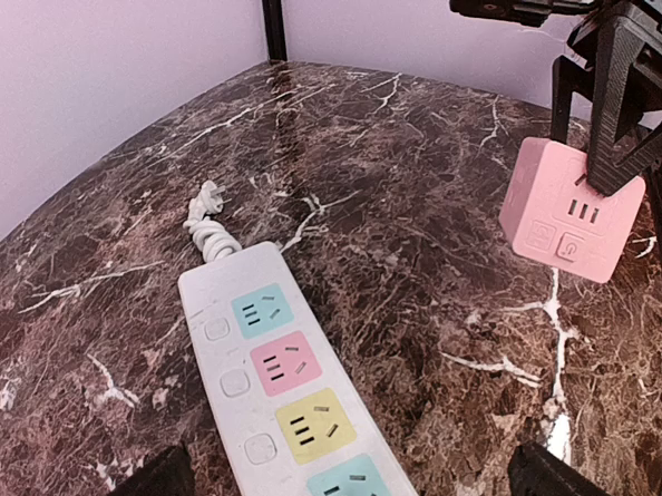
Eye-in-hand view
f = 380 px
Imagine a barrier running down the left edge of the frame. Which would be nearer to it sideways, the small pink block at pixel (558, 223) or the white power strip?
Options: the small pink block | the white power strip
the white power strip
Which side of the white power strip, right or left as the camera sees it, would you poke so that it slides closer to the small pink block at pixel (558, 223)?
Options: right | left
left
